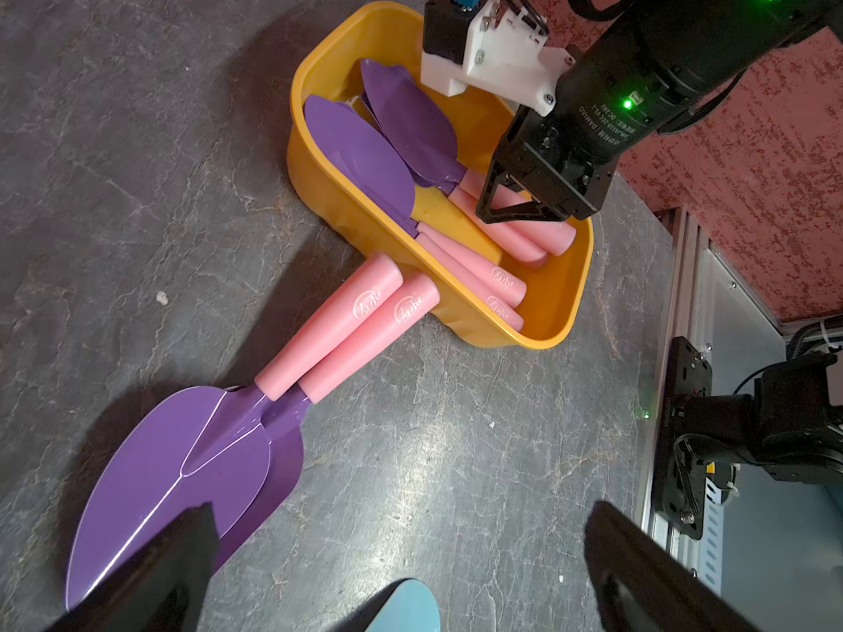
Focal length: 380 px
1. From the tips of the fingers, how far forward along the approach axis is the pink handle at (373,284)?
5.7 inches.
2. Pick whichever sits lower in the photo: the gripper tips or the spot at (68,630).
The spot at (68,630).
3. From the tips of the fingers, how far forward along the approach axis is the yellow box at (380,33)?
10.9 inches.
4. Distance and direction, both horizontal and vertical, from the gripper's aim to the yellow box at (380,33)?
0.5 inches to the left / 5.1 inches up.
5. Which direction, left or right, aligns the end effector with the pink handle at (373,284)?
Left.
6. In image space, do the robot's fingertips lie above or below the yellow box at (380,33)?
Below.
